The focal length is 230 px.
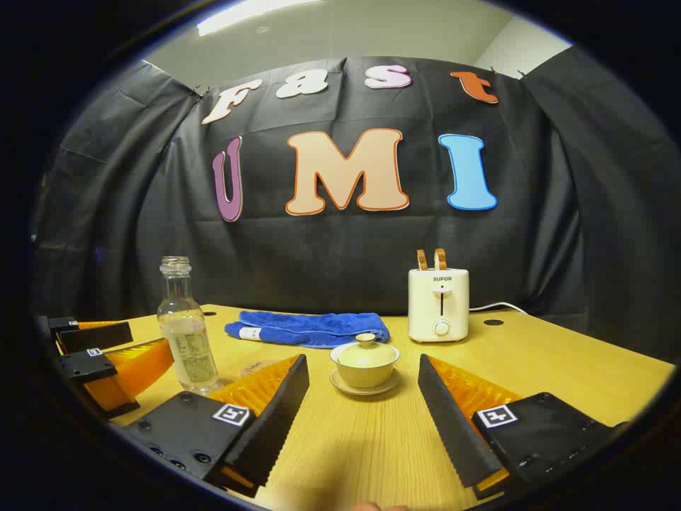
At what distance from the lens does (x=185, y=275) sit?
0.231 metres

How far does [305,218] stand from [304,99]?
594mm

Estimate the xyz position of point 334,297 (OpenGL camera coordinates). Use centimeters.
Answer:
(-2.1, -15.4, -73.1)

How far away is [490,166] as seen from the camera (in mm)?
583

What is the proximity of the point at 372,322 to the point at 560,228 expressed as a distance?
71.9cm

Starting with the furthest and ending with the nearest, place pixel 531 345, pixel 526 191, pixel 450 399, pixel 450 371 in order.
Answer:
pixel 526 191 > pixel 531 345 > pixel 450 371 > pixel 450 399

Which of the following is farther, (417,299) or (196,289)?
(196,289)

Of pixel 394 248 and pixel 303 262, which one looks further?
pixel 303 262

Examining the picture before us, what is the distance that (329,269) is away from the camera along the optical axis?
715 millimetres

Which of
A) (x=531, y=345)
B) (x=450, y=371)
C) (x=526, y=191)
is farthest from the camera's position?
(x=526, y=191)

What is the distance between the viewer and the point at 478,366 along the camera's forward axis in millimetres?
277

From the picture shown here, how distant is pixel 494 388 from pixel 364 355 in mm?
203

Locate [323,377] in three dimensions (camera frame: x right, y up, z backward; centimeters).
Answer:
(-3.2, -21.6, -30.9)

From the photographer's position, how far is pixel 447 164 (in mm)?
620

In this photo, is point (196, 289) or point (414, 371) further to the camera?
point (196, 289)

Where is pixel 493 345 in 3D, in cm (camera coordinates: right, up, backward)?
(30.3, -20.8, -34.7)

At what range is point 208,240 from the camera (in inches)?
31.32

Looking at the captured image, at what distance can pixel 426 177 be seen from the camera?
63.3 cm

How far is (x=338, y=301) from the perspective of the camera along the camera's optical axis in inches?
28.78

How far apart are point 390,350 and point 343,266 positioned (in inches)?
17.66

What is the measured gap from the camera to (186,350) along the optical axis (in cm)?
19.9

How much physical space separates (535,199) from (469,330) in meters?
0.547

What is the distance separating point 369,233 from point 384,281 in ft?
0.565
